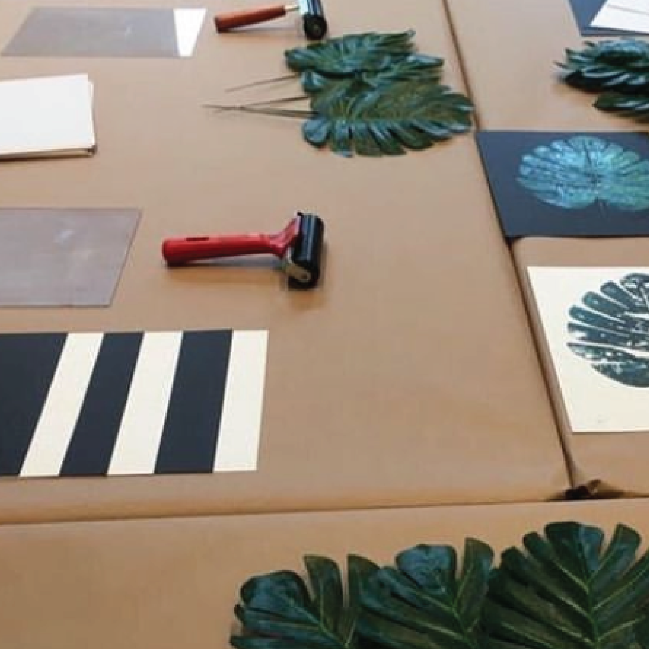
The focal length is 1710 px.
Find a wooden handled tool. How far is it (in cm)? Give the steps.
Pixel: (278, 11)
Edges: (213, 20), (323, 13)
Span in pixels = √((323 - 213)² + (20 - 13)²) = 110 px
True span ≈ 15.7 cm
Depth = focal length × true span / span in pixels = 1710 × 15.7 / 110 = 244.1 cm
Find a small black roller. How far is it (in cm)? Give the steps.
Pixel: (307, 251)
Edges: (302, 288), (311, 214)
Span in pixels = √((311 - 302)² + (288 - 214)²) = 75 px
True span ≈ 8.2 cm
Depth = focal length × true span / span in pixels = 1710 × 8.2 / 75 = 187.0 cm
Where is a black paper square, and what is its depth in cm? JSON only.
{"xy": [585, 186], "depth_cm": 206.9}
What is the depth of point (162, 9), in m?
2.54
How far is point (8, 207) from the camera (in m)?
2.00
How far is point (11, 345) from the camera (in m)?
1.79
